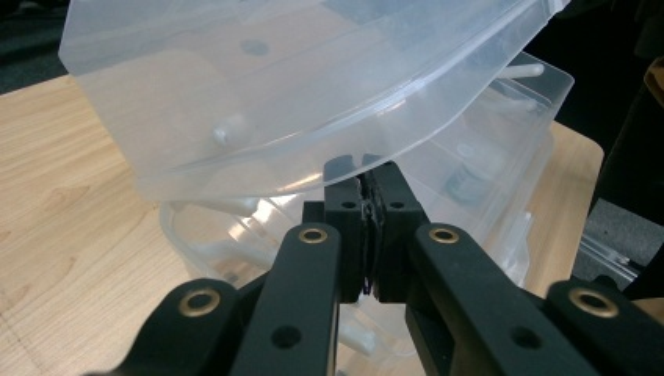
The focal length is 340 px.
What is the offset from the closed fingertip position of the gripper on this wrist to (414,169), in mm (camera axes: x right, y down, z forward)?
(93, -17, 299)

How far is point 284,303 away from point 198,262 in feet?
0.86

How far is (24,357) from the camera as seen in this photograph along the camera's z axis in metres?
0.23

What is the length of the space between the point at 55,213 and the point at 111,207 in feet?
0.14

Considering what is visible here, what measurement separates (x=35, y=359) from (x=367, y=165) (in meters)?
0.27

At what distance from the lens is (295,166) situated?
116 millimetres

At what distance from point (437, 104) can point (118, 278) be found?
0.924 feet

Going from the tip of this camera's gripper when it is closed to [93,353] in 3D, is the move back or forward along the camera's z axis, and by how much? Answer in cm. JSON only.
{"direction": "forward", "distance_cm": 13.0}

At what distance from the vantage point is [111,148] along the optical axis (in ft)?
1.17

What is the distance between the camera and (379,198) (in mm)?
93

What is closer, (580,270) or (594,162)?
(594,162)

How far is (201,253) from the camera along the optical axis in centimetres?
30.3

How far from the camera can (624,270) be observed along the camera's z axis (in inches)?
45.75

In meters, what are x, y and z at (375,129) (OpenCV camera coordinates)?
(0.014, -0.019, 0.109)

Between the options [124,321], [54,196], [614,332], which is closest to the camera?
[614,332]

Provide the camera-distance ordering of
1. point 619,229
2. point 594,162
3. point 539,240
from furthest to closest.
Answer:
point 619,229, point 594,162, point 539,240

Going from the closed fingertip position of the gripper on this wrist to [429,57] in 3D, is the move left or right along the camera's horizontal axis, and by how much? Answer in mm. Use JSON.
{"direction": "right", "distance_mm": 28}

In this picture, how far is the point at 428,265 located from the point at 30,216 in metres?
0.36

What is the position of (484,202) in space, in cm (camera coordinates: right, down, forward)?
(17.7, 1.7, 39.4)

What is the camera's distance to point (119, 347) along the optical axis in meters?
0.24

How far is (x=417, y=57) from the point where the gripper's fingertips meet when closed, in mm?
45

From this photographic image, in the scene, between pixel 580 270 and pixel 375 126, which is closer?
pixel 375 126

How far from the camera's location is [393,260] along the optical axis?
0.09 meters

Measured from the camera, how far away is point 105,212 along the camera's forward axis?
0.31 meters

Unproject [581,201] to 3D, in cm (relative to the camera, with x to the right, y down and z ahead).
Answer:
(31.6, 1.6, 42.7)

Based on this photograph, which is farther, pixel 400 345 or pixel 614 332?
pixel 400 345

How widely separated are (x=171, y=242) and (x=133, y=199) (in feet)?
0.21
